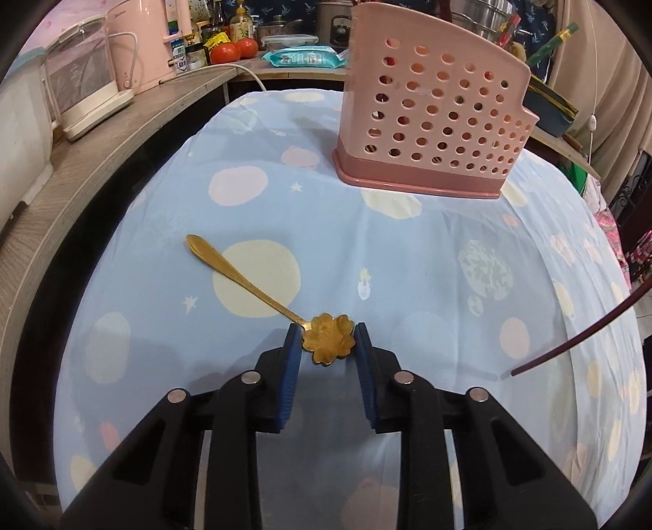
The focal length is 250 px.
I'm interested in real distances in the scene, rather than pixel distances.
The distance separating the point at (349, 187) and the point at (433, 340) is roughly 0.127 m.
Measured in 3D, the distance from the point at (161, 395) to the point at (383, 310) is 0.131 m.
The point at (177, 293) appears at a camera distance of 0.129 m.
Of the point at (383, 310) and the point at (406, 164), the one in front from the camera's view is the point at (383, 310).
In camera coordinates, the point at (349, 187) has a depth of 0.189 m.
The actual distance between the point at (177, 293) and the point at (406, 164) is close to 0.187 m.
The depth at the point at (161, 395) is 0.096 m.
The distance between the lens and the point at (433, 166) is 0.182 m.
